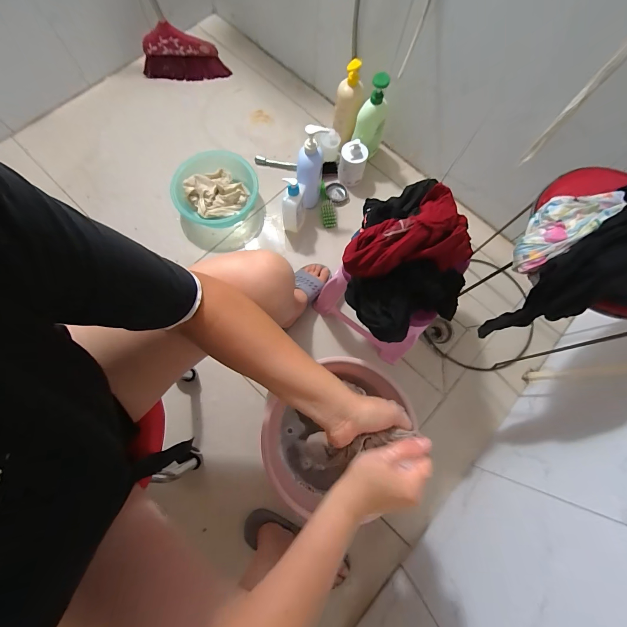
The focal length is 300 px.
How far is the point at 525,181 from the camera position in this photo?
0.830 meters

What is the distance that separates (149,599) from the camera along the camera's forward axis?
0.352 metres

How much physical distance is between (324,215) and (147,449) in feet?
2.644

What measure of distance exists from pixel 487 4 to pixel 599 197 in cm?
51.8

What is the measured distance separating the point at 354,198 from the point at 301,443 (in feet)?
2.610

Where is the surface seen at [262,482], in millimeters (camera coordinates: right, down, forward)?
(-138, 458, 825)

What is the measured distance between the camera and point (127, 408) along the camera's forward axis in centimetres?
47.1

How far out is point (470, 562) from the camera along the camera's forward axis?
1.989 ft

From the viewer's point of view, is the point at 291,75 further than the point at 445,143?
Yes

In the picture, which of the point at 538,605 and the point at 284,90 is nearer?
the point at 538,605

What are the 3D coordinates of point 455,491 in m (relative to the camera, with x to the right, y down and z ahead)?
(0.375, 0.468, 0.803)

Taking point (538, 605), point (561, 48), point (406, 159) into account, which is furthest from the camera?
point (406, 159)

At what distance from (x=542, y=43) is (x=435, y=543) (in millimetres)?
1151

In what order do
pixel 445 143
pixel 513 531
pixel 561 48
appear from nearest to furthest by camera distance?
1. pixel 513 531
2. pixel 561 48
3. pixel 445 143

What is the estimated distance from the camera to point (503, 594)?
1.657 feet

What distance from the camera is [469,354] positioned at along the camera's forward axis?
0.933 metres

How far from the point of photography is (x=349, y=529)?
0.335 meters

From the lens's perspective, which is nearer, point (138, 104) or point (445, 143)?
point (445, 143)

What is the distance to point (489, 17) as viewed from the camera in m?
0.686

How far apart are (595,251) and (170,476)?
838 mm

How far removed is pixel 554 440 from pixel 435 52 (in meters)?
0.994

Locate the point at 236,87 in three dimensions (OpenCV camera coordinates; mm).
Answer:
(-302, -887, 1195)

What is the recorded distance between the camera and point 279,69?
3.946ft
